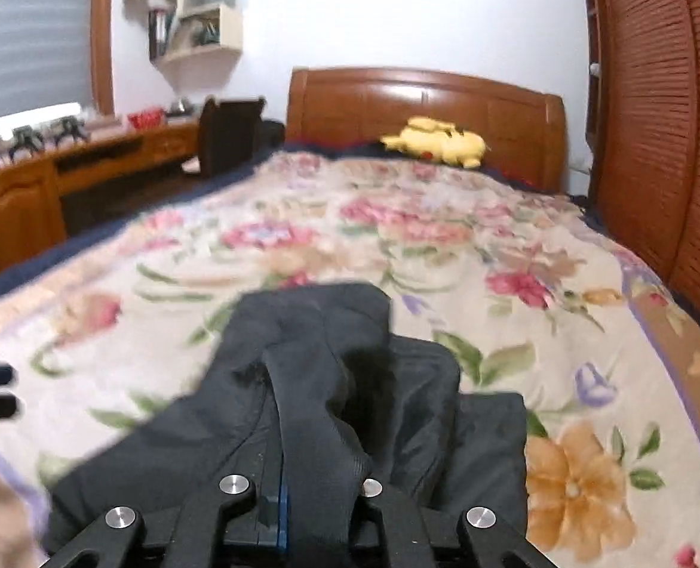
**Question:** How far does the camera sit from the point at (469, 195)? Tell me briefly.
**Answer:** The camera sees the point at (469, 195) at a depth of 1.30 meters.

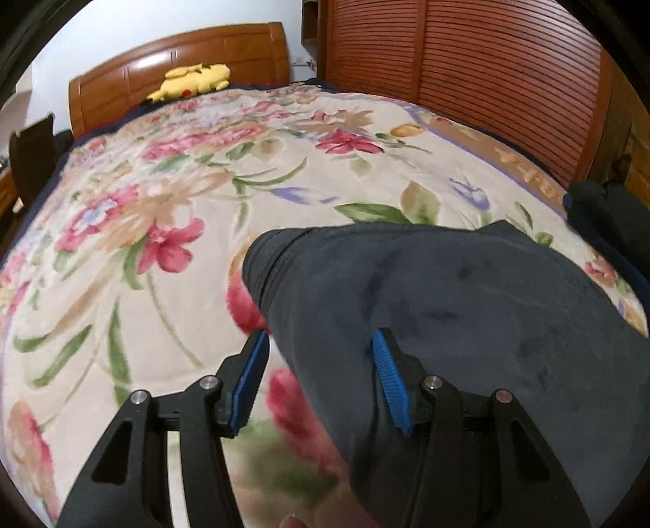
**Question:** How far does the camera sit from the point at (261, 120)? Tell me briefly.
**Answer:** The camera sees the point at (261, 120) at a depth of 0.65 meters.

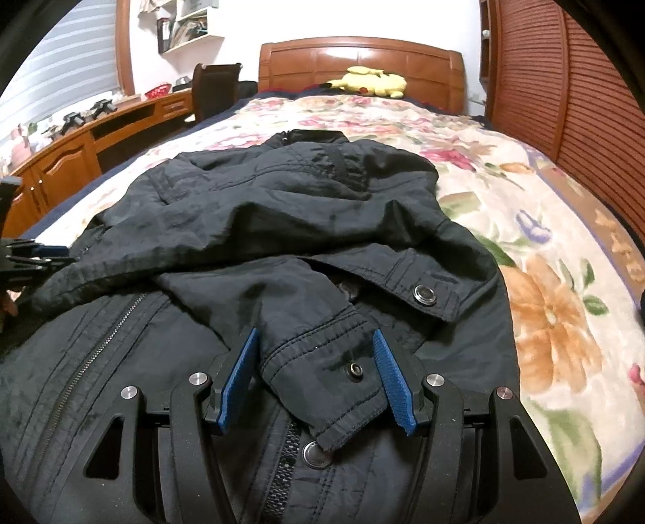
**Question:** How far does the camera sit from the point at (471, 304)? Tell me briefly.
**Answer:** The camera sees the point at (471, 304) at a depth of 0.15 meters.

